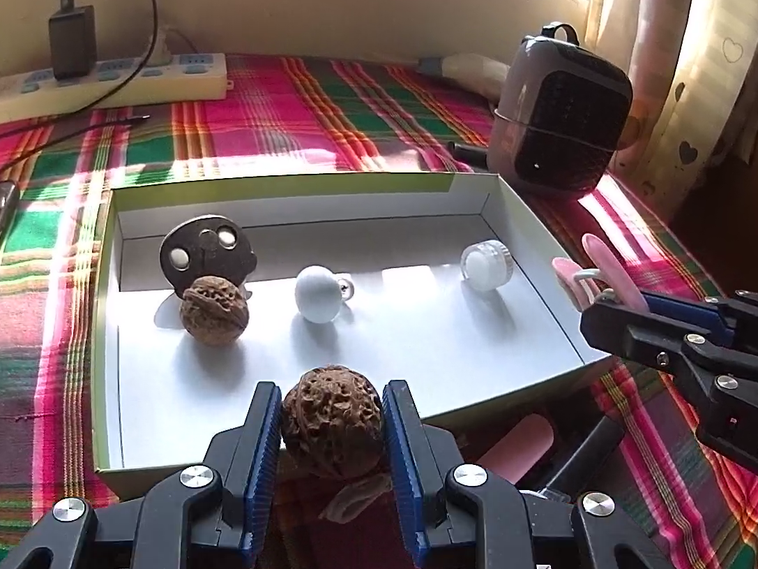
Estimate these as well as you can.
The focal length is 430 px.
Which of the dark key fob at pixel [206, 250] or the brown walnut at pixel [331, 421] would a wiper moving upward from the image's bottom border reach sooner?
A. the brown walnut B. the dark key fob
Answer:
A
Sweeping the pink stick at pixel [607, 269] closer to the white knob at pixel [319, 294]: fingers go on which side of the pink stick at pixel [607, 269], right or left, in the camera view?
A. right B. left
Answer:
A
Nudging the shallow white box at pixel [540, 256] so it sits nearer the image's vertical centre line means moving it which way, left or right?
A. right B. left
Answer:
B
Reading the photo as a north-up map, which of the brown walnut at pixel [331, 421] or the white knob at pixel [319, 294] would you reach first when walking in from its southern edge?
A. the brown walnut B. the white knob
Answer:
A
Were the pink stick at pixel [607, 269] exchanged with an item placed at the very middle of the picture, in which direction, left or right, would the pink stick at pixel [607, 269] be carried?
A. right B. left
Answer:
B
Nudging the shallow white box at pixel [540, 256] so it sits further from the image's vertical centre line means moving it which way, right or left?
A. right B. left
Answer:
A
